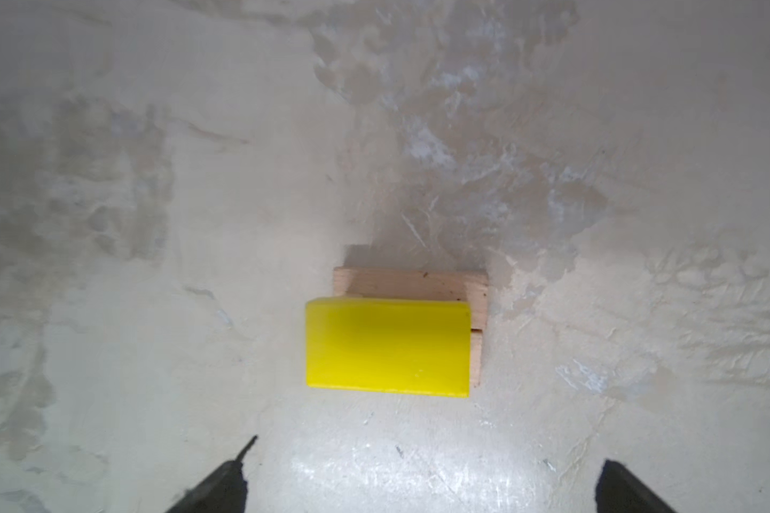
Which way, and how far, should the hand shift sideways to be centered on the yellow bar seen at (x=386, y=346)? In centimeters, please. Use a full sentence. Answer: Seen from the wrist camera, the yellow bar seen at (x=386, y=346) is offset from the fingertips by 1.1 cm to the left.
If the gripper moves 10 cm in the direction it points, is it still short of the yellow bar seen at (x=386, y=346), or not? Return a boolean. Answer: False
